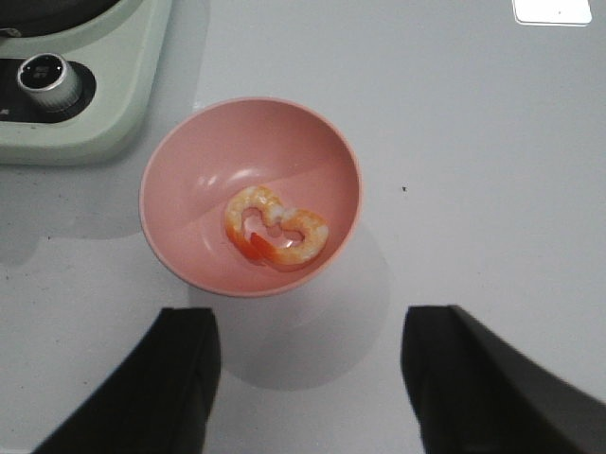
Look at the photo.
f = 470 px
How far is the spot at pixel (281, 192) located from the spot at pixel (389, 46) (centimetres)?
17.0 centimetres.
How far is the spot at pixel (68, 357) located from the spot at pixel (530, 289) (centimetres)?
30.4 centimetres.
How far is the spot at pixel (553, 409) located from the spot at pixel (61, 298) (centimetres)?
31.8 centimetres.
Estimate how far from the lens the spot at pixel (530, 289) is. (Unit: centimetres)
31.2 centimetres.
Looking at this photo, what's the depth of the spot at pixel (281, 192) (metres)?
0.332 metres.
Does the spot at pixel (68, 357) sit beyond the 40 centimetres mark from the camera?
No.
